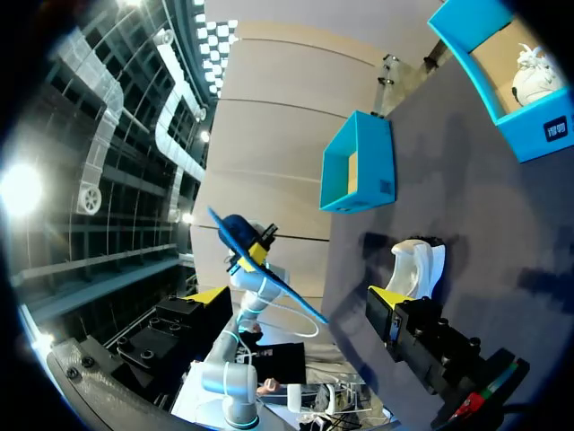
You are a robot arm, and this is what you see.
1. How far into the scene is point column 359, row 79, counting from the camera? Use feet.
About 5.6 feet.
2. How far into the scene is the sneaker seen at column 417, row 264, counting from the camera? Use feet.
About 1.0 feet.
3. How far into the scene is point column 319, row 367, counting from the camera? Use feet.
About 3.4 feet.
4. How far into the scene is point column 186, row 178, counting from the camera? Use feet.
About 17.7 feet.
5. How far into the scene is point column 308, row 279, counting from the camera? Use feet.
About 6.6 feet.
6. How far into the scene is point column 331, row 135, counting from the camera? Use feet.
About 6.4 feet.
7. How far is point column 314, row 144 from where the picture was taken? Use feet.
About 6.4 feet.
